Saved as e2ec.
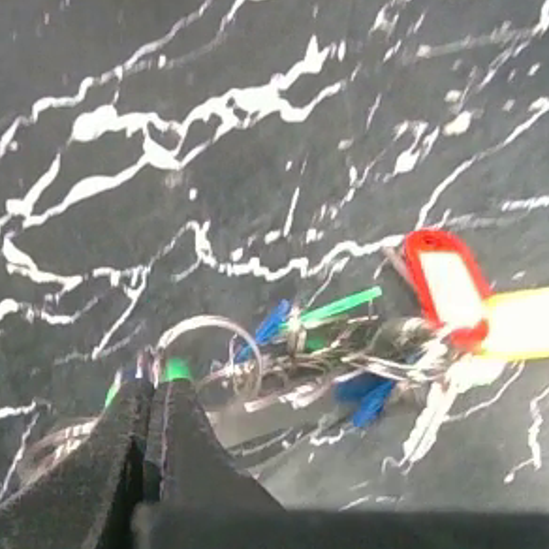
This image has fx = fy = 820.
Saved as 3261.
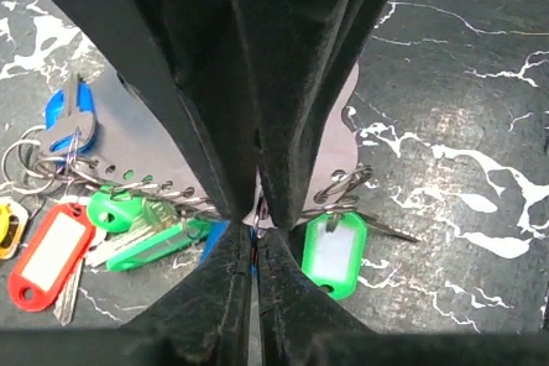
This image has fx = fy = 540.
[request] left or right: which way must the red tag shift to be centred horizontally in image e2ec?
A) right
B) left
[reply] B
